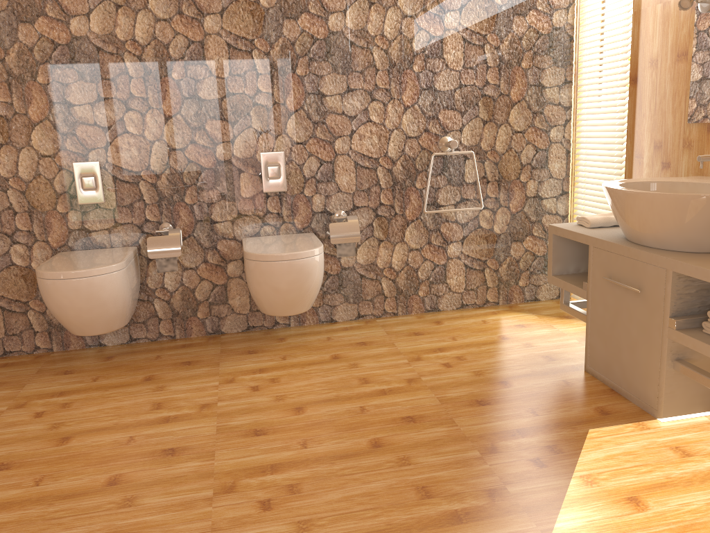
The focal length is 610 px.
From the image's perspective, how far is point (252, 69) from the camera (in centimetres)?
298

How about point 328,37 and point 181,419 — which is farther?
point 328,37

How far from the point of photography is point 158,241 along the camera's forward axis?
293cm

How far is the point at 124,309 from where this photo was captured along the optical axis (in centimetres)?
277

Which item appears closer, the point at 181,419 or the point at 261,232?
the point at 181,419

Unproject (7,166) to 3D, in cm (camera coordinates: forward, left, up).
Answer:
(286, 162, 46)

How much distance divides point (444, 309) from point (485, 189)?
70 centimetres

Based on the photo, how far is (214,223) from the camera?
3101mm

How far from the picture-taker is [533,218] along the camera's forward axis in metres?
3.43

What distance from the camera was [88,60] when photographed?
9.31 ft

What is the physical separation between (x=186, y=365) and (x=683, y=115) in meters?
2.42

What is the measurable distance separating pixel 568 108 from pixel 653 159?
70 cm

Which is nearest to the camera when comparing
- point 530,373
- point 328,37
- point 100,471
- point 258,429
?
point 100,471

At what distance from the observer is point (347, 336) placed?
3122 millimetres

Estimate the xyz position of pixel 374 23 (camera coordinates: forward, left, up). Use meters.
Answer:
(3.05, -0.09, 1.20)

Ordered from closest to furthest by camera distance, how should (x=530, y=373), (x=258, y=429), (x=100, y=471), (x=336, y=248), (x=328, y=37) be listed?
(x=100, y=471) < (x=258, y=429) < (x=530, y=373) < (x=328, y=37) < (x=336, y=248)

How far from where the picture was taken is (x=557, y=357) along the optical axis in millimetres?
2719

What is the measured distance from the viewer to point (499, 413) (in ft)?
7.30

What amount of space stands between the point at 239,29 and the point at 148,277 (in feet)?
4.23

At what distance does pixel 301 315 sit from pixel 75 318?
1.12 metres

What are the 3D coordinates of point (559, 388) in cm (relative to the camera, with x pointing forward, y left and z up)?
(240, -80, -48)

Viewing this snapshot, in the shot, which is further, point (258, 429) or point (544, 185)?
point (544, 185)

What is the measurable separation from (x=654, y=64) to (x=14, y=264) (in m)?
3.09
